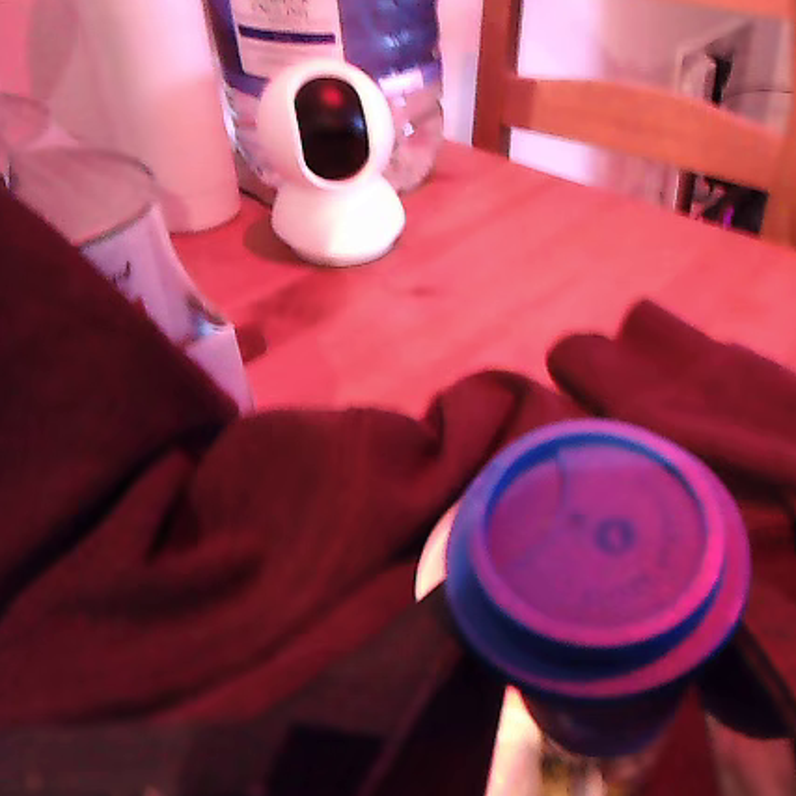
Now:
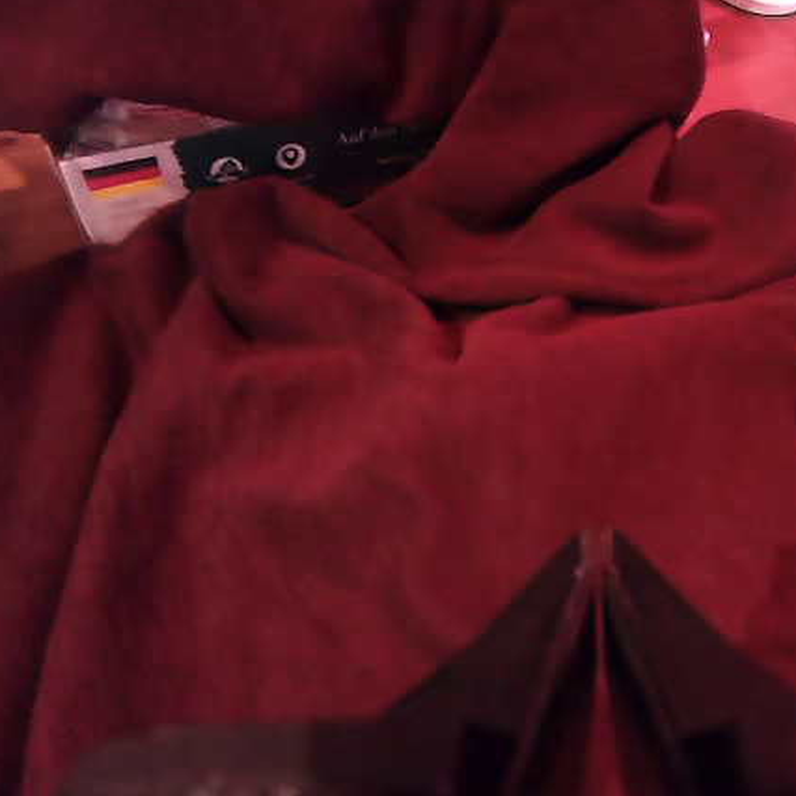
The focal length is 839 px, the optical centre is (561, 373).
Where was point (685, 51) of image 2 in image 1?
[154, 378]
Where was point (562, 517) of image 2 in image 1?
out of view
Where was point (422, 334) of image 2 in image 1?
out of view
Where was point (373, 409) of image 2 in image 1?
out of view
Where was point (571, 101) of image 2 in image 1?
[13, 476]
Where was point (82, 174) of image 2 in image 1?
out of view
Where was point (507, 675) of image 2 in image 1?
on the gripper
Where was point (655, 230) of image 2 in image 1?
[171, 590]
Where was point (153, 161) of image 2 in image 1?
out of view
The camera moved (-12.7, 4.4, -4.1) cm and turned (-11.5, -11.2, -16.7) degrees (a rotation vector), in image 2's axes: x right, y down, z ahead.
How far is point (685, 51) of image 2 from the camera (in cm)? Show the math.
Match in image 1: (154, 378)
Lens distortion: small
Without the rotation = (154, 378) rotated by (11.5, 11.2, 16.7) degrees = (369, 124)
Parallax in x = 369 − 685 = -316 px
Pixels from centre = 369 − 561 = -192 px
Depth = (focal length × move right − pixels from centre × move ahead) / parallax = (839 × (-12.7) − (-192) × (-4.1)) / (-316) = (-10655.3 − 787.2) / (-316) = -11442.5 / (-316) = 36.2 cm
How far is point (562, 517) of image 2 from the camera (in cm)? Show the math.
Match in image 1: out of view, so can't triangulate
Depth ≈ 29.5 cm
